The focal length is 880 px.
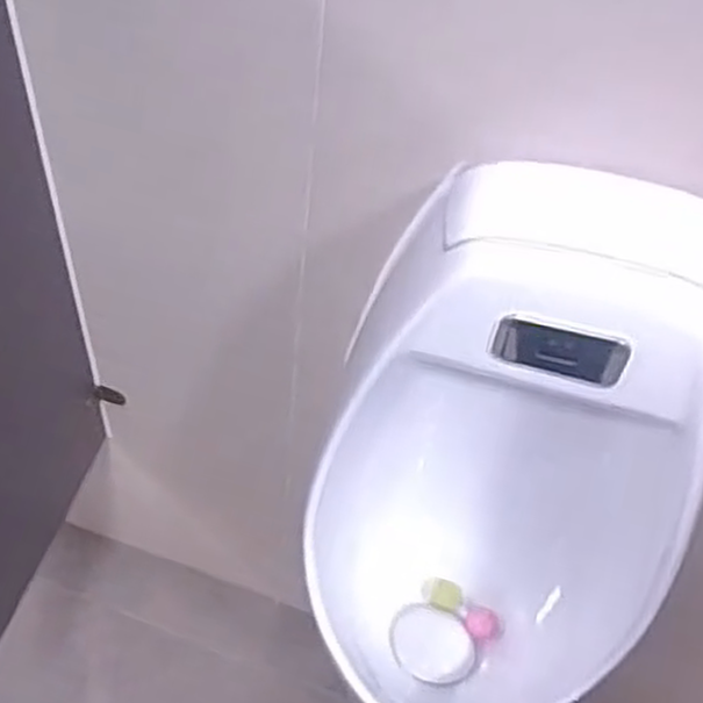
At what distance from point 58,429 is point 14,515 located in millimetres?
123

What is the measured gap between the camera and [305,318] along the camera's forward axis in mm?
914

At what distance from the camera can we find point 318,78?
691mm

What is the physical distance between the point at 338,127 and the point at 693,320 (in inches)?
11.58

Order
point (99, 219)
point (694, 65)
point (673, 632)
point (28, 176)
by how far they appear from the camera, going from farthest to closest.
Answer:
point (673, 632) > point (99, 219) > point (28, 176) > point (694, 65)

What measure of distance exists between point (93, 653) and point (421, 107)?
1175 millimetres

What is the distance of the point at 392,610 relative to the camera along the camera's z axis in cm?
105.0

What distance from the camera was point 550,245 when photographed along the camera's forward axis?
0.654 metres

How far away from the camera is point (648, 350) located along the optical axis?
25.83 inches

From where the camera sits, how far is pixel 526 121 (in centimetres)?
69.4

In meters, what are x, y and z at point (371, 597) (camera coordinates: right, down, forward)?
(0.017, 0.290, 1.056)

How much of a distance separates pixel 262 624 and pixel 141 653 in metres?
0.225

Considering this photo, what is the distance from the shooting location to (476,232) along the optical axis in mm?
655

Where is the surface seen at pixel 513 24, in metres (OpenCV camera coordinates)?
(0.106, -0.227, 0.651)

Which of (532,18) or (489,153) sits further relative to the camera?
(489,153)

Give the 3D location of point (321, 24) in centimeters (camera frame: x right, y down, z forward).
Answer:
(-2.6, -24.0, 66.1)

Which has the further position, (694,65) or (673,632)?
(673,632)

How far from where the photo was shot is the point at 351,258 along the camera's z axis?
2.727ft

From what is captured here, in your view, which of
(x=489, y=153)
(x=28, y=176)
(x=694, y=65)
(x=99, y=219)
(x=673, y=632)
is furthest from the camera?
(x=673, y=632)

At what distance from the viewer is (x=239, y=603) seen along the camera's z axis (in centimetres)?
146.7

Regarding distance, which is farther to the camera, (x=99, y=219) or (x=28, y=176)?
(x=99, y=219)

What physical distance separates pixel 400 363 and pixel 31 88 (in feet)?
1.384

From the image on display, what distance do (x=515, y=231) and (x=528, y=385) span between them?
0.120 m
